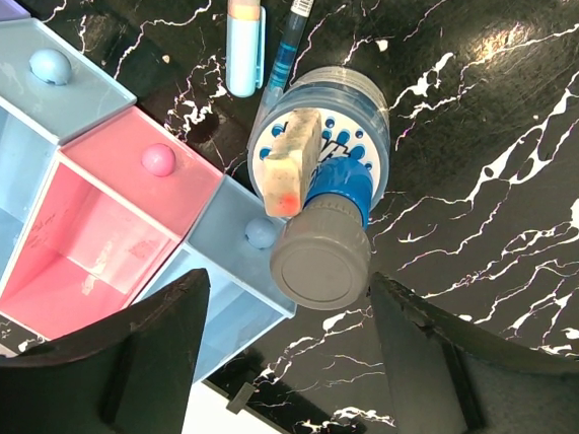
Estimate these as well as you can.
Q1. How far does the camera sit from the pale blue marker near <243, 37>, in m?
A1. 0.203 metres, roughly.

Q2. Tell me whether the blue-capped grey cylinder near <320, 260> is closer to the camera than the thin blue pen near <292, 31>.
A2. yes

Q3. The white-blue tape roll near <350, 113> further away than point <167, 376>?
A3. yes

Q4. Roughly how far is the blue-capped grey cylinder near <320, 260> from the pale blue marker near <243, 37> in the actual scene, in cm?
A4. That's roughly 13.4 centimetres.

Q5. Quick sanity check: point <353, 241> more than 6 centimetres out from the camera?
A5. yes

